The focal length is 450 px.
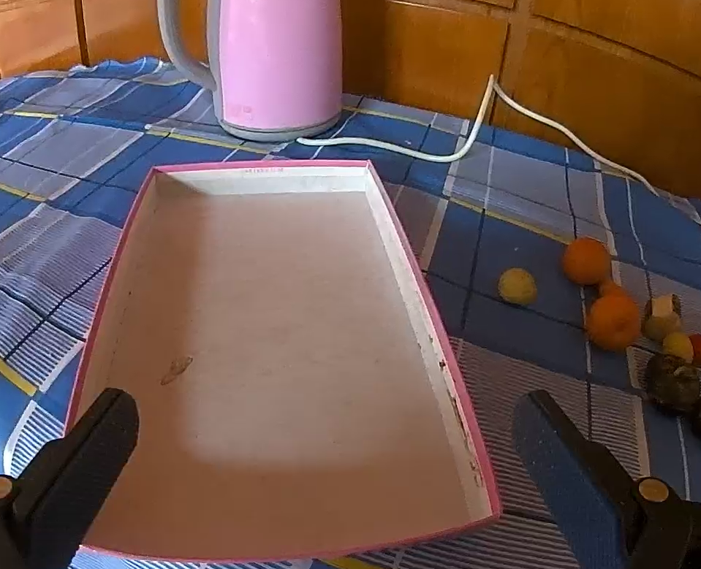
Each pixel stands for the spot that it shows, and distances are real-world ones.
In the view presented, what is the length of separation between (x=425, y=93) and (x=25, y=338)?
0.53 m

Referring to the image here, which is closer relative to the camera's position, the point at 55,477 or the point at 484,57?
the point at 55,477

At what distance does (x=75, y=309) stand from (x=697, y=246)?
56.4 cm

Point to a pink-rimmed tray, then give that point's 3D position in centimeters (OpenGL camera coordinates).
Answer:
(284, 350), at (-3.6, -3.7, -24.8)

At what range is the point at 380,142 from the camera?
0.44 m

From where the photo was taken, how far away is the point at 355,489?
0.19 metres

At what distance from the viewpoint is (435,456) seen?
0.21m

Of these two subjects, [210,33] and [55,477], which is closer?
[55,477]

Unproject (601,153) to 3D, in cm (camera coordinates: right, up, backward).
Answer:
(33.7, 16.8, -51.2)

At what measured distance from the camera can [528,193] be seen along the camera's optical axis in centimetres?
42.0

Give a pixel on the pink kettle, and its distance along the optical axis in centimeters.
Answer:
[273,28], 36.7 centimeters

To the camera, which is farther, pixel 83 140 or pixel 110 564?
pixel 83 140

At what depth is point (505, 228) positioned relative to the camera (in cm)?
36.8

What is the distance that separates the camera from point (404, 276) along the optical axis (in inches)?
11.18

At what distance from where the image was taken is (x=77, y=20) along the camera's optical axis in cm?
62.0

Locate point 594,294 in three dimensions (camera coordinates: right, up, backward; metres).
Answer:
(0.195, -0.010, -0.321)

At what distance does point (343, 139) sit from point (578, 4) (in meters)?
0.34

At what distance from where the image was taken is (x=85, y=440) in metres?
0.08

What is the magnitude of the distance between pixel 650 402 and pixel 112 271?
355 millimetres
